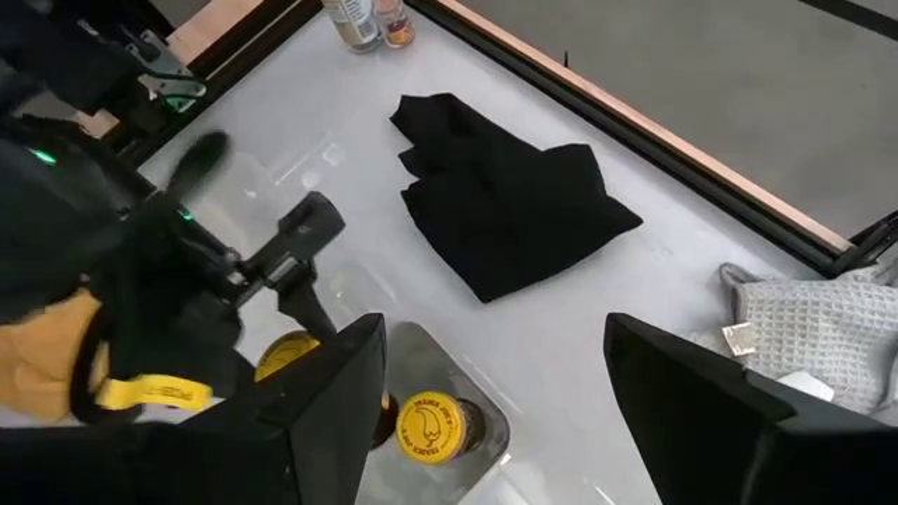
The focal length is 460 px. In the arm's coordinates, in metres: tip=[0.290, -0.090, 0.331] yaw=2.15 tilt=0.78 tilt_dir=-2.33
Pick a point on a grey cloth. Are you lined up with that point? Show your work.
Grey cloth: at (824, 321)
Where the gripper would land if lowered straight down: (548, 414)
Gap right in the picture: about 0.228 m
Gap up in the picture: about 0.067 m
Picture right, in the arm's axes = (cos(yaw), sin(yaw)) = (cos(2.15), sin(2.15)) = (-0.547, 0.837)
Picture up, in the arm's axes = (-sin(yaw), cos(yaw)) = (-0.837, -0.547)
Move = gap right * picture right + gap up * picture up = 0.228 * (-0.547, 0.837) + 0.067 * (-0.837, -0.547) = (-0.181, 0.154) m
New position = tip + move = (0.290, -0.090) + (-0.181, 0.154) = (0.109, 0.064) m
Distance to move = sqrt((-0.181)^2 + 0.154^2) = 0.238 m
Lined up (within 0.02 m)? 0.238 >= 0.02, so no
